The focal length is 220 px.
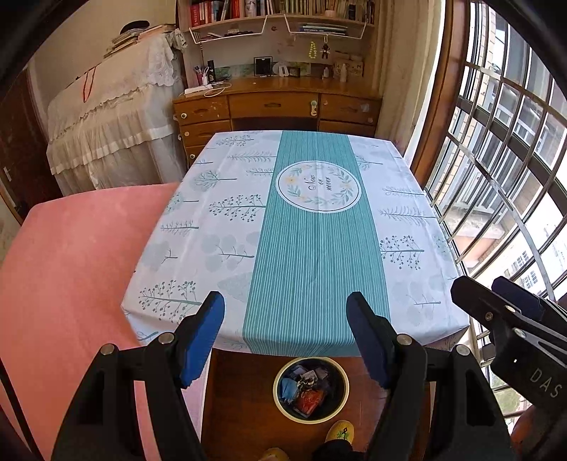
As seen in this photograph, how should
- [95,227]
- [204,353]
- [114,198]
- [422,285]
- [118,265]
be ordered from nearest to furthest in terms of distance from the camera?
1. [204,353]
2. [422,285]
3. [118,265]
4. [95,227]
5. [114,198]

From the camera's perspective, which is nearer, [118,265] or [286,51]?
[118,265]

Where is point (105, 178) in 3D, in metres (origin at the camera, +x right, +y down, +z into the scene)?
(-1.278, -0.446, 1.151)

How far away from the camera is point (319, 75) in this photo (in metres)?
1.203

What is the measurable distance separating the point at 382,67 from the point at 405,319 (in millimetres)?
1133

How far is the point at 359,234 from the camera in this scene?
0.405 m

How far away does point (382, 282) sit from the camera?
0.340m

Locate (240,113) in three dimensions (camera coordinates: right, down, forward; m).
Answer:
(-0.227, -0.688, 1.034)

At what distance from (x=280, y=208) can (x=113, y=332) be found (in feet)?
1.681

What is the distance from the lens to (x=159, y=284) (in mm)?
338

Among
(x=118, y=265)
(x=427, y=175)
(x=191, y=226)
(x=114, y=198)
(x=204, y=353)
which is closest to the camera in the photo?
(x=204, y=353)

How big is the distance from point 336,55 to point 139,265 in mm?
1572

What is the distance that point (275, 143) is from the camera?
2.076 ft

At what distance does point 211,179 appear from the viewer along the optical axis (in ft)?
1.703

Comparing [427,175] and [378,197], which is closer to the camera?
[378,197]

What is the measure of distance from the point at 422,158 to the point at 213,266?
1058 mm

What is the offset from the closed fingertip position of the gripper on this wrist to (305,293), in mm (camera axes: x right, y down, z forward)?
(36, 48, 203)

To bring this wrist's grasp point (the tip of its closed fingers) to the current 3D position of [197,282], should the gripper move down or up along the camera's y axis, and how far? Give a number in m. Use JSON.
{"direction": "down", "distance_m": 0.037}

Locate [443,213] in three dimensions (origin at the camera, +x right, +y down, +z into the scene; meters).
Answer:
(0.812, -0.132, 0.881)

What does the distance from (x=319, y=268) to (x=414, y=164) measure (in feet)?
2.991

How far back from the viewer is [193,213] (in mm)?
446

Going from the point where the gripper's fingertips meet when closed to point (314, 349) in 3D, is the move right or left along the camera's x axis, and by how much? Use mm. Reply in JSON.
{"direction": "right", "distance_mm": 49}

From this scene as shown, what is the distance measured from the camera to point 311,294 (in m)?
0.331

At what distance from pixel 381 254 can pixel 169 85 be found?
4.698 feet

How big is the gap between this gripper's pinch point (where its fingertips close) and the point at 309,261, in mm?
244

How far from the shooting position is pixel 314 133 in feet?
2.227

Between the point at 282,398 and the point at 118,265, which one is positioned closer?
the point at 118,265
